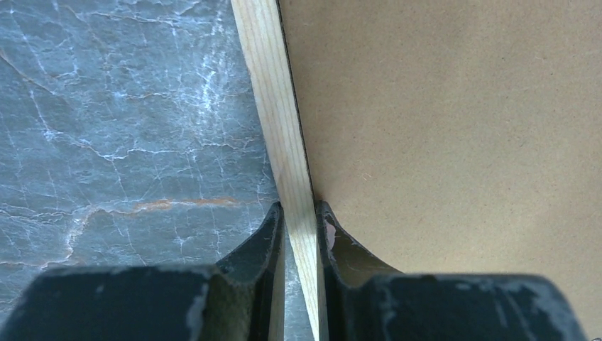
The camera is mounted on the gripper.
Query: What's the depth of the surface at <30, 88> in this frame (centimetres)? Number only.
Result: 12.6
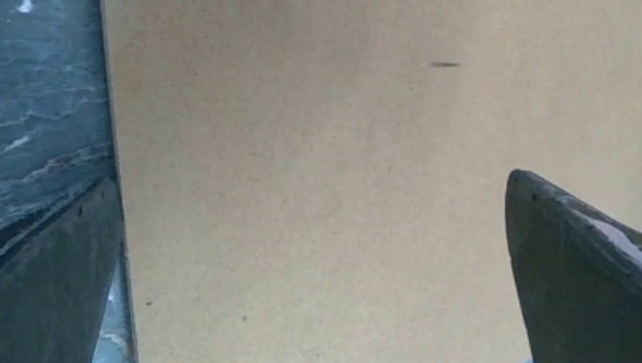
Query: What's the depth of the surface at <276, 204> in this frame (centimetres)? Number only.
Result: 18.2
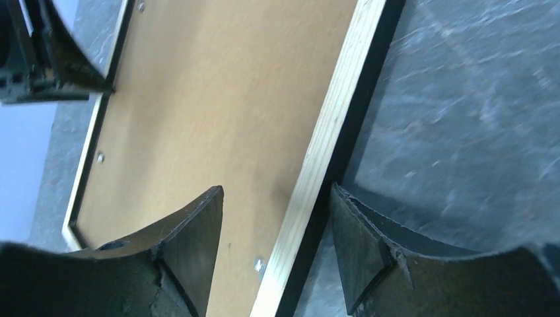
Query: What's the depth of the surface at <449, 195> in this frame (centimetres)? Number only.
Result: 12.4
